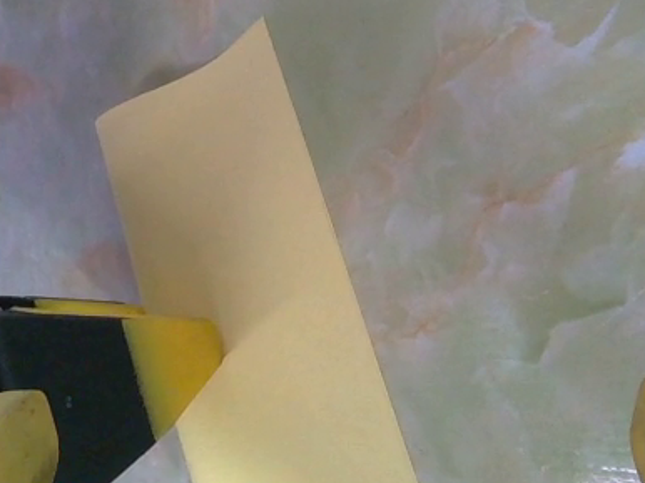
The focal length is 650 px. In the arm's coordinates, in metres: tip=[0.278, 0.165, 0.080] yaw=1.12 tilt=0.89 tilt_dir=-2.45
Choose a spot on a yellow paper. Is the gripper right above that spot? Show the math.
Yellow paper: at (301, 473)
Going straight down, the gripper lands at: (580, 305)
Offset right in the picture ≈ -0.096 m
Offset up in the picture ≈ -0.080 m
Picture right, in the arm's axes = (cos(yaw), sin(yaw)) = (cos(1.12), sin(1.12)) = (0.436, 0.900)
Picture up, in the arm's axes = (-sin(yaw), cos(yaw)) = (-0.900, 0.436)
Move = offset right × picture right + offset up × picture up = -0.096 × (0.436, 0.900) + (-0.080) × (-0.900, 0.436) = (0.030, -0.121) m
New position = tip + move = (0.278, 0.165) + (0.030, -0.121) = (0.308, 0.044) m
Length of the move = √(0.030² + (-0.121)²) = 0.125 m
Lined up (within 0.02 m)? 0.125 ≥ 0.02, so no
